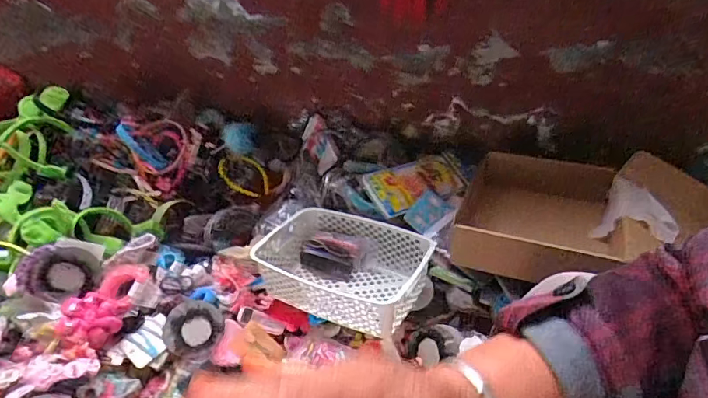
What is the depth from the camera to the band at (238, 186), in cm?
114.6
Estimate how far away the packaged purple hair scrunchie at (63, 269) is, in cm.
74.6
